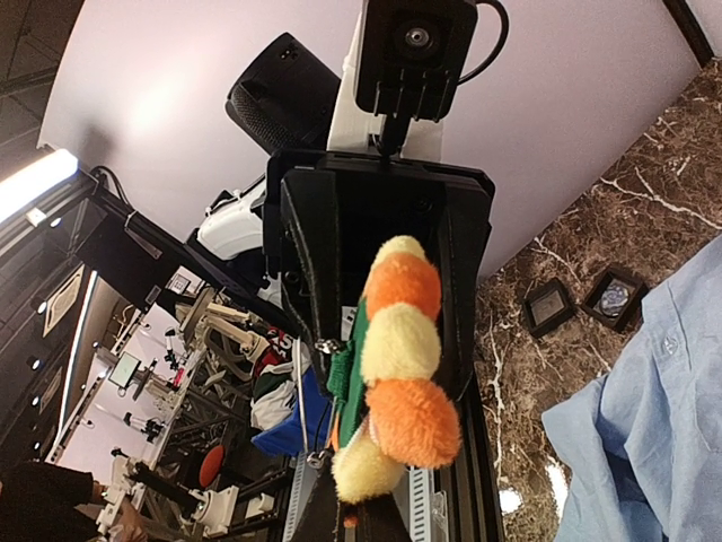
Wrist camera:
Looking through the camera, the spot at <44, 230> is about 52.7 cm away.
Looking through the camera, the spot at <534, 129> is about 55.5 cm away.
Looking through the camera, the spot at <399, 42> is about 10.8 cm away.
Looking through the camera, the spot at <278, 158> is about 15.6 cm away.
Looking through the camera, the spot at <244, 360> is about 281.3 cm away.
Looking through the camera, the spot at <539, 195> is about 61.7 cm away.
